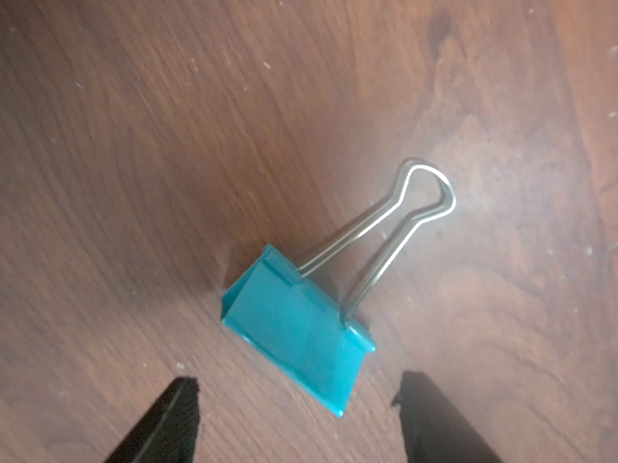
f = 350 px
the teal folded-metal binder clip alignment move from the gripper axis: 1 cm left and 0 cm up
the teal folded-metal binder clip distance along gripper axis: 2 cm
